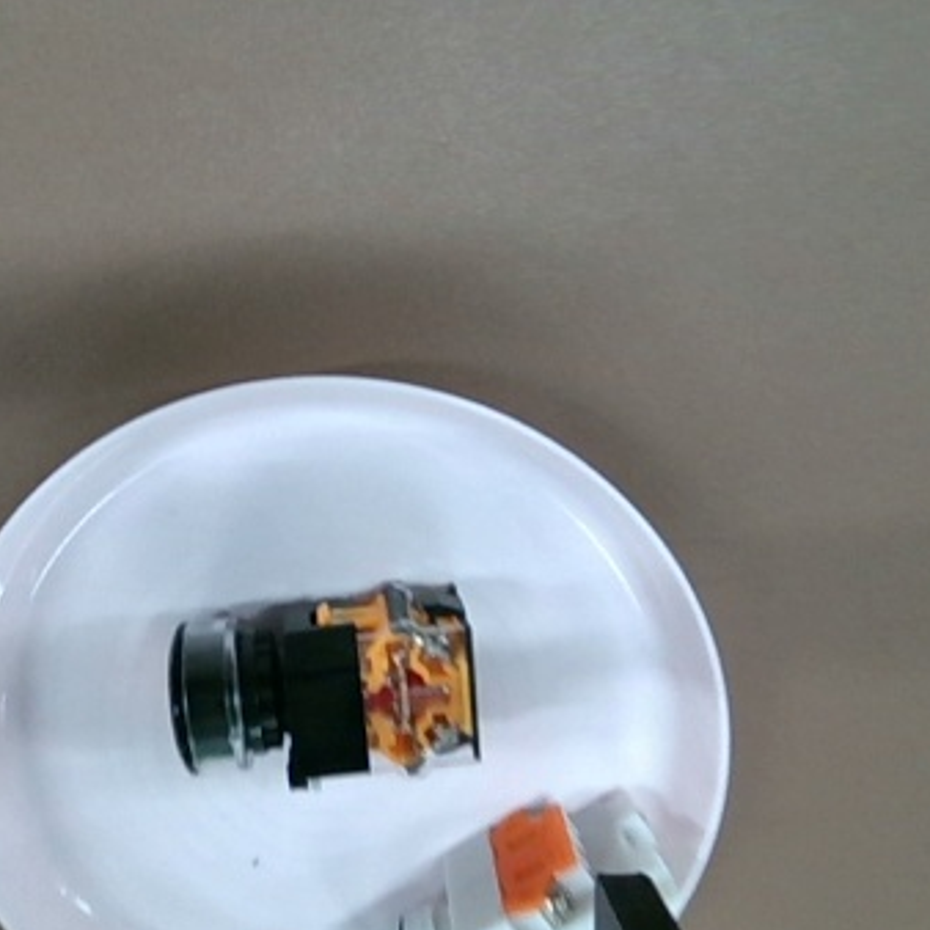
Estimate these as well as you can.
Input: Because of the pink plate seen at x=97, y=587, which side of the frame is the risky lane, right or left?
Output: left
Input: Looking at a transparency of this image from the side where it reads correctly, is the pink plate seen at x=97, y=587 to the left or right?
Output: left
